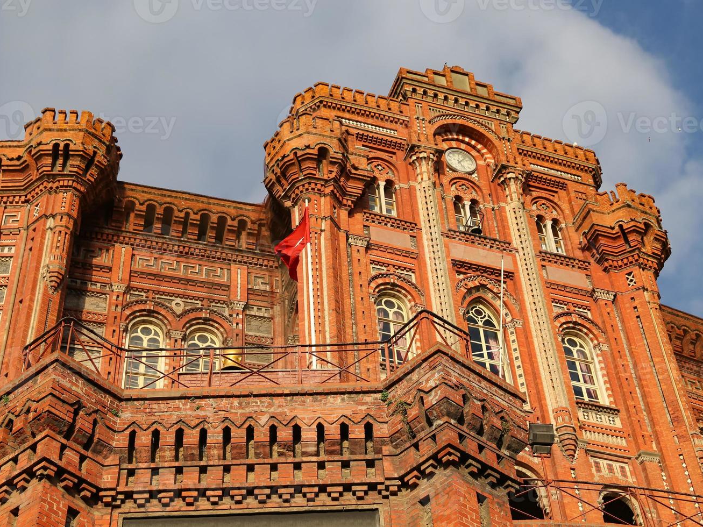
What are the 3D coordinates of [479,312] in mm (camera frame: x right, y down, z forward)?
(3424, 1316, 31547)

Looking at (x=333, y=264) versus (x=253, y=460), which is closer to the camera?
(x=253, y=460)

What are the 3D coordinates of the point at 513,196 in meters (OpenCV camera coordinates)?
(4.79, -2.00, 34.94)

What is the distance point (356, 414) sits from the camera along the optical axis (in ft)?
68.1

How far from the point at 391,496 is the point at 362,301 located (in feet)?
33.5

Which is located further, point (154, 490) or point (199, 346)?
point (199, 346)

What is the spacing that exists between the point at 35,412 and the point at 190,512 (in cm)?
306

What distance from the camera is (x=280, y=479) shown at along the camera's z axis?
65.3ft

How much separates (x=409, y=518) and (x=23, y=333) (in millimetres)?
11653

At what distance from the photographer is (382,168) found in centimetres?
3439

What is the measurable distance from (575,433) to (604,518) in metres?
2.12

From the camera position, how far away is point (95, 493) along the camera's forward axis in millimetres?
19291

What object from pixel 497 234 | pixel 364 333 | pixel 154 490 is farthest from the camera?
pixel 497 234

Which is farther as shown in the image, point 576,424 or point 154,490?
point 576,424

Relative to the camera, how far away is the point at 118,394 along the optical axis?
2057 centimetres

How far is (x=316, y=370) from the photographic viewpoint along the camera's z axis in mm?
22618

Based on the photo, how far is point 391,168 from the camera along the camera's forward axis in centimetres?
3455

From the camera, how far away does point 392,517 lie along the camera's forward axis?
19589mm

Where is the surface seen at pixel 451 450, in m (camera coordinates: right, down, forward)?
(1.66, 3.12, 19.60)

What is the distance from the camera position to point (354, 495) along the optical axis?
19909mm

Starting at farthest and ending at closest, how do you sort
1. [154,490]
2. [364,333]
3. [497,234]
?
[497,234] > [364,333] > [154,490]

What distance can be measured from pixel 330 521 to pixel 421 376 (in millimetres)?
3068

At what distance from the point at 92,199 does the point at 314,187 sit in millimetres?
5920
